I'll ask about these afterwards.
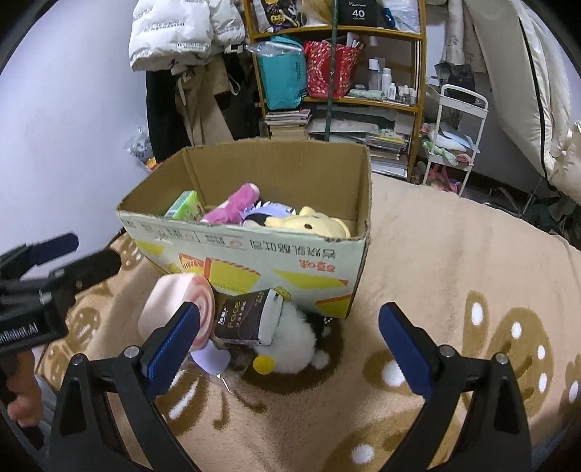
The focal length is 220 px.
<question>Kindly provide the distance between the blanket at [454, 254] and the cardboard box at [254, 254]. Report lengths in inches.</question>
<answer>10.1</answer>
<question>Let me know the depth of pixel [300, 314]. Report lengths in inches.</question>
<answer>7.1</answer>
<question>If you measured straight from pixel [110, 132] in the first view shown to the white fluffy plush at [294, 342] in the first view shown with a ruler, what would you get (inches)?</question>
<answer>45.7</answer>
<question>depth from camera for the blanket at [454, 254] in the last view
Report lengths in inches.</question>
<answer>9.4</answer>
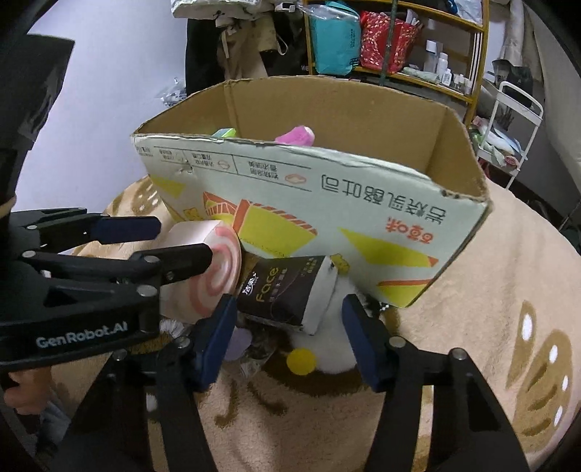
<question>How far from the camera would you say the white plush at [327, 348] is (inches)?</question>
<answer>4.6</answer>
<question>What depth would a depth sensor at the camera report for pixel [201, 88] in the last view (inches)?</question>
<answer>27.9</answer>
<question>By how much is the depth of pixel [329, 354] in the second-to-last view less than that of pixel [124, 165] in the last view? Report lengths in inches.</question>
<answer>24.4</answer>
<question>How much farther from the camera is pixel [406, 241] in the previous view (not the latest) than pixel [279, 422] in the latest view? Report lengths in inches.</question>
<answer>5.7</answer>
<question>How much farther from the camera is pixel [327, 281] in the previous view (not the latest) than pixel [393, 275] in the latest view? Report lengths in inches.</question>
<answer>1.4</answer>
